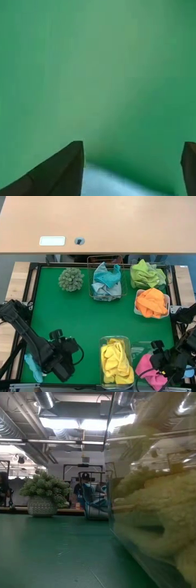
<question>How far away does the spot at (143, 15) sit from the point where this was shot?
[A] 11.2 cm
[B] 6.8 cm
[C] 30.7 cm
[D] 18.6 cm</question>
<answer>C</answer>
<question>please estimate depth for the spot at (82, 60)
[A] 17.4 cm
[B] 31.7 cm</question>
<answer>B</answer>
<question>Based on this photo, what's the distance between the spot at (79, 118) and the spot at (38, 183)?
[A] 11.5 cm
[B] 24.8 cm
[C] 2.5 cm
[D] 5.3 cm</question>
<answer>B</answer>
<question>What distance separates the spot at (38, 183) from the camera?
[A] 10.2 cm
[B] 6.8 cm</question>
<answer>B</answer>
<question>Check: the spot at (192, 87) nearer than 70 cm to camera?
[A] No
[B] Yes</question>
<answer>B</answer>
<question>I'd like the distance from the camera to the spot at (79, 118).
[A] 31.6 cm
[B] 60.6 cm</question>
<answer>A</answer>
